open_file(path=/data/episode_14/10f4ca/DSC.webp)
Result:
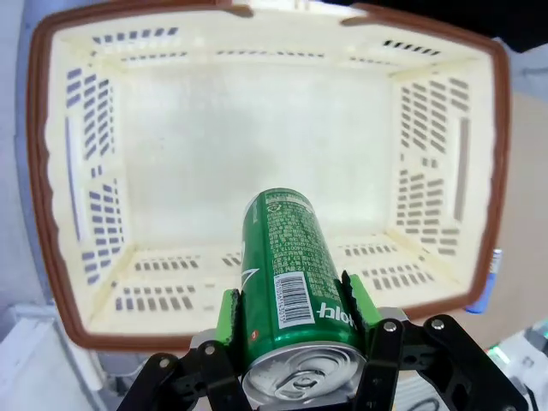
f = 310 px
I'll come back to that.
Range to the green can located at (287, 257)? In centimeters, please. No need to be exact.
14 centimeters.
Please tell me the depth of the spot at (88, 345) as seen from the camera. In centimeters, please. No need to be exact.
20 centimeters.
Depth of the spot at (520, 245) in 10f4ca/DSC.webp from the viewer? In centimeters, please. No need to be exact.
53 centimeters.
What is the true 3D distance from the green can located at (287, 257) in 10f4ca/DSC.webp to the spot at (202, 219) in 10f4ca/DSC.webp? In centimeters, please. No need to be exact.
28 centimeters.
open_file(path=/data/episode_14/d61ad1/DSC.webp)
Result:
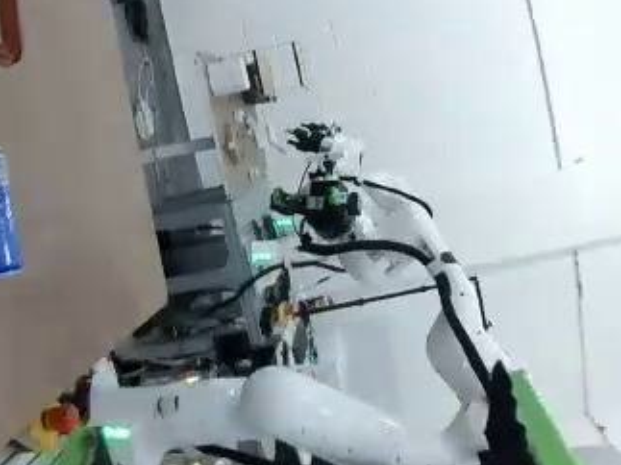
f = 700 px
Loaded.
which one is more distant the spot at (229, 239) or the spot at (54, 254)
The spot at (229, 239).
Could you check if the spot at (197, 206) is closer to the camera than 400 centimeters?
Yes.
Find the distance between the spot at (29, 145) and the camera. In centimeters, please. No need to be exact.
84 centimeters.
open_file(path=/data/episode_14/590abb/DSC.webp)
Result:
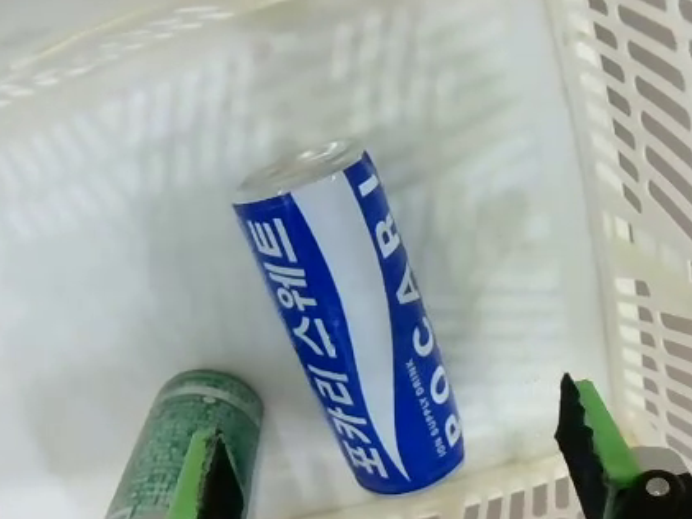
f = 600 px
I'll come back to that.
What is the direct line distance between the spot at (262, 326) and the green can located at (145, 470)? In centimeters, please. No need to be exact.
8 centimeters.
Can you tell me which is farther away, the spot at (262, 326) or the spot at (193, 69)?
The spot at (262, 326).
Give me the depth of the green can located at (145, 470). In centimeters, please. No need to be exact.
20 centimeters.
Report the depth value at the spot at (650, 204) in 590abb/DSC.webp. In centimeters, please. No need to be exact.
19 centimeters.
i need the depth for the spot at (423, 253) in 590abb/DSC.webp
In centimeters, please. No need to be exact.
24 centimeters.
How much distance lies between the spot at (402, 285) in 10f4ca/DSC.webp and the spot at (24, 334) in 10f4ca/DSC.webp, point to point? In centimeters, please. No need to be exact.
183 centimeters.
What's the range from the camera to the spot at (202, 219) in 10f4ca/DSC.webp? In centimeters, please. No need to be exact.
40 centimeters.
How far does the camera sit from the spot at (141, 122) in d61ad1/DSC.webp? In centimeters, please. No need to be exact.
393 centimeters.
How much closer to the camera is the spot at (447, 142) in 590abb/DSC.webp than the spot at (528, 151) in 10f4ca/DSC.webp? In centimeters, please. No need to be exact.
24 centimeters.
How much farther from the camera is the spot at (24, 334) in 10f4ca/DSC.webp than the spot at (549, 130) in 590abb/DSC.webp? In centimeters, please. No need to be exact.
96 centimeters.
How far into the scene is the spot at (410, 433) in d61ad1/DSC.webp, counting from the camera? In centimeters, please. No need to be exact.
105 centimeters.
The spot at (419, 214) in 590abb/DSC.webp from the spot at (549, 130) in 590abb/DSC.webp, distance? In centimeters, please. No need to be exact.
6 centimeters.
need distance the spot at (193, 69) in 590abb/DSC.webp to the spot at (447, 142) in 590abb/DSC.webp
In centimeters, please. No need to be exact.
10 centimeters.
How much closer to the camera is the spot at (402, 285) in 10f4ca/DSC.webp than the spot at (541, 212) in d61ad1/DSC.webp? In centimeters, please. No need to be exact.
430 centimeters.
